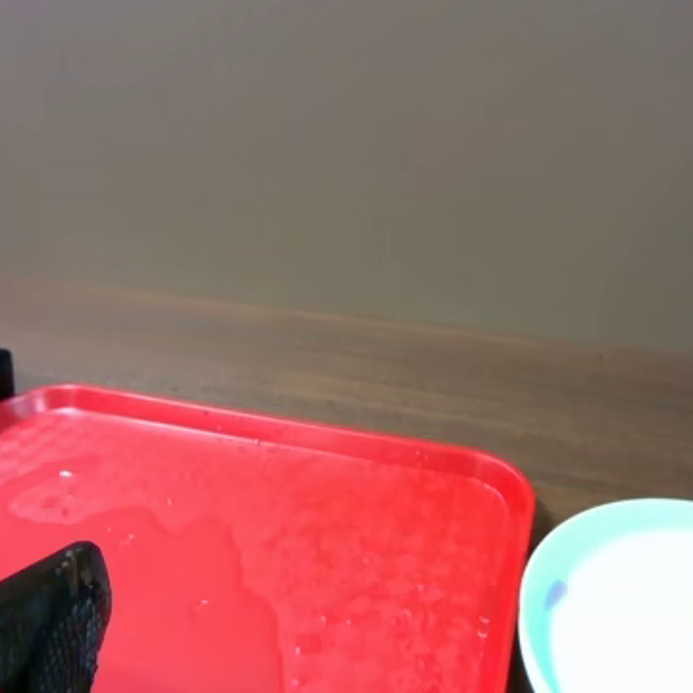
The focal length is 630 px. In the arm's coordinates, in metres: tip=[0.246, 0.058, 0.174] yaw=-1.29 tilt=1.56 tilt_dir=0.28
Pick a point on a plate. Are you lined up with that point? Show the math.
Plate: pixel (613, 634)
Where the gripper would land if lowered straight down: below the picture
Gap right in the picture ≈ 0.098 m
Gap up in the picture ≈ 0.141 m
Picture right, in the arm's axes = (cos(yaw), sin(yaw)) = (cos(-1.29), sin(-1.29)) = (0.277, -0.961)
Picture up, in the arm's axes = (-sin(yaw), cos(yaw)) = (0.961, 0.277)
Move = gap right · picture right + gap up · picture up = 0.098 · (0.277, -0.961) + 0.141 · (0.961, 0.277) = (0.163, -0.055) m
Target = tip + move = (0.246, 0.058) + (0.163, -0.055) = (0.409, 0.003) m
Length of the move = √(0.163² + (-0.055)²) = 0.172 m
Lined up (within 0.02 m)? 0.172 ≥ 0.02, so no
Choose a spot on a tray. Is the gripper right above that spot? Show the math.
Tray: pixel (312, 545)
Where the gripper would land if lowered straight down: below the picture
Gap right in the picture ≈ -0.055 m
Gap up in the picture ≈ 0.200 m
Picture right, in the arm's axes = (cos(yaw), sin(yaw)) = (cos(-1.29), sin(-1.29)) = (0.277, -0.961)
Picture up, in the arm's axes = (-sin(yaw), cos(yaw)) = (0.961, 0.277)
Move = gap right · picture right + gap up · picture up = -0.055 · (0.277, -0.961) + 0.200 · (0.961, 0.277) = (0.177, 0.108) m
Target = tip + move = (0.246, 0.058) + (0.177, 0.108) = (0.423, 0.166) m
Length of the move = √(0.177² + 0.108²) = 0.207 m
Lined up (within 0.02 m)? 0.207 ≥ 0.02, so no
